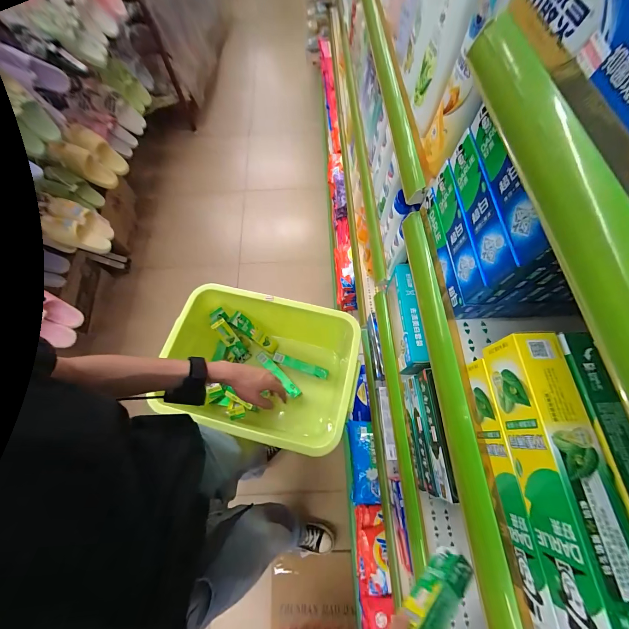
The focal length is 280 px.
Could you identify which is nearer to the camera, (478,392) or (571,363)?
(571,363)

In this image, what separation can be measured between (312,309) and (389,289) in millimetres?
219

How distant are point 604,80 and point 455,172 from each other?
0.657ft

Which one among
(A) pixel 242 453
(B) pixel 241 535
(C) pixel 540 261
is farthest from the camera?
(A) pixel 242 453

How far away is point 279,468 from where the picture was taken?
51.51 inches

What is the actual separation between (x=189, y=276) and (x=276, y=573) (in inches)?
61.24

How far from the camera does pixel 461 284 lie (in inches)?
14.14

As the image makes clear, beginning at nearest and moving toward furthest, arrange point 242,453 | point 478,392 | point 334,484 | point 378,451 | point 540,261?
point 540,261 < point 478,392 < point 242,453 < point 378,451 < point 334,484

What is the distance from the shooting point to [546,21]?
0.696ft

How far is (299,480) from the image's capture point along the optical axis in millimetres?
1274

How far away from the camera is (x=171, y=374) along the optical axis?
456 millimetres

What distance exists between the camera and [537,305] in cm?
36.1

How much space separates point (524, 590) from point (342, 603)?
46.02 inches

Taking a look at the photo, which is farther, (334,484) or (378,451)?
(334,484)

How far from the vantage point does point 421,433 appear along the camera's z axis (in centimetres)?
51.8

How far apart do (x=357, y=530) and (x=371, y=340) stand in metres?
0.69

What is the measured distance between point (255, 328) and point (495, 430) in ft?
2.52

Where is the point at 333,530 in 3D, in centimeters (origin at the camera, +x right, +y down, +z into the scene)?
(7.8, 90.0, 117.8)

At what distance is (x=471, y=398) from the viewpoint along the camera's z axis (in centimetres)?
33.7

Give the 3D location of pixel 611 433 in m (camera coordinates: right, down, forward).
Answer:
(0.245, 0.098, 0.232)

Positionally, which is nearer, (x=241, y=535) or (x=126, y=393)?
(x=126, y=393)

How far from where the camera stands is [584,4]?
0.604 feet

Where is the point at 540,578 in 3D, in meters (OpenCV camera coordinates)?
(0.196, 0.230, 0.245)
